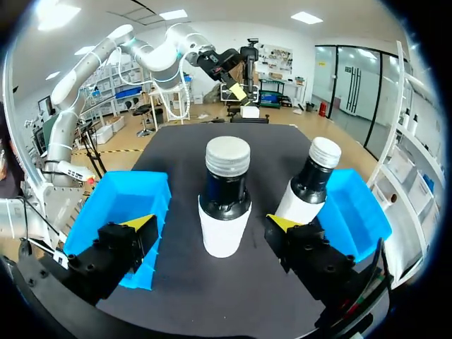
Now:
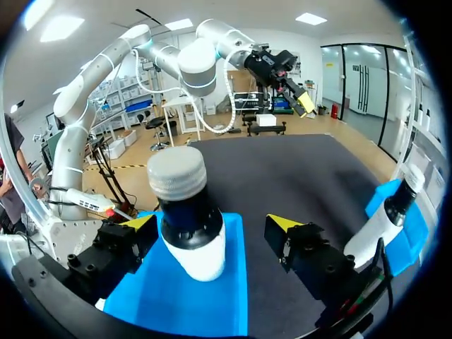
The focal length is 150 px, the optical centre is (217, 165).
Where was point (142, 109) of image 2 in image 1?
[131, 96]
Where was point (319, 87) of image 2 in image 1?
[308, 85]
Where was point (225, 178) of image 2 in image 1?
[178, 154]
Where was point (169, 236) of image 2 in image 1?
moved
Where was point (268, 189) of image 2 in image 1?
hidden
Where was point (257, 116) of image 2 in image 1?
[241, 107]
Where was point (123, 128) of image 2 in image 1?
[112, 114]
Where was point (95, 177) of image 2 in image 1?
[83, 158]
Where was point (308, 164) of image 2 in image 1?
[257, 148]
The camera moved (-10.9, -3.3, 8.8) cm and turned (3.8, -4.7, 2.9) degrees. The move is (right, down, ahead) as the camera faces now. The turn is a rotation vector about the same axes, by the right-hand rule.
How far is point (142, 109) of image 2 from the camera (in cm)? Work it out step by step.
In image 1: (131, 96)
Lens distortion: too large to triangulate
Estimated depth ≈ 367.5 cm
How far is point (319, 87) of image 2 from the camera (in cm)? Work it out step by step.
In image 1: (308, 85)
Lens distortion: too large to triangulate
Estimated depth ≈ 360.8 cm
